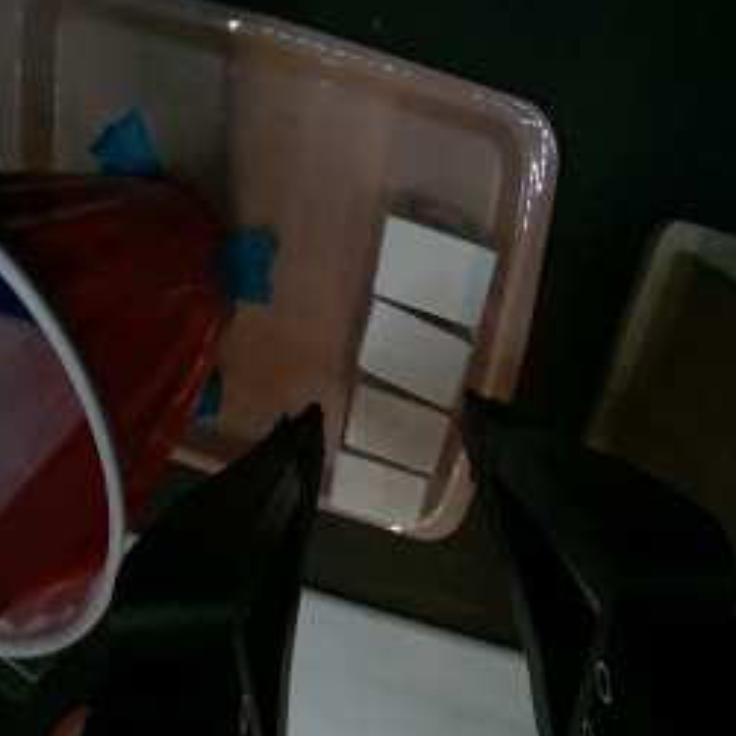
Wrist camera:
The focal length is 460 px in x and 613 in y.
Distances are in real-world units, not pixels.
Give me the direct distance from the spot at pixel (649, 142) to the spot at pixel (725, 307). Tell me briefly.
approx 5.6 centimetres
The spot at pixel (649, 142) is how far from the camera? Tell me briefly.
Close to 16.8 centimetres.
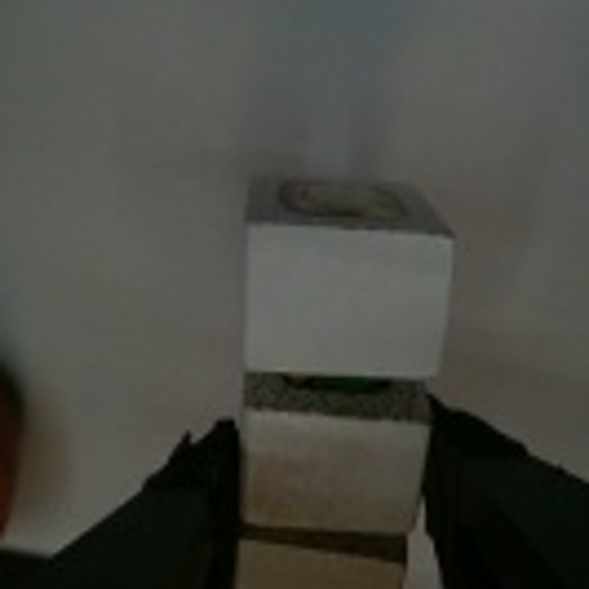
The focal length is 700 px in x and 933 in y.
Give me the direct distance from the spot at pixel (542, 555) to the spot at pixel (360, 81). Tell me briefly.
approx 14.3 centimetres
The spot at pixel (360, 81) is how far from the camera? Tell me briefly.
Close to 20.9 centimetres.
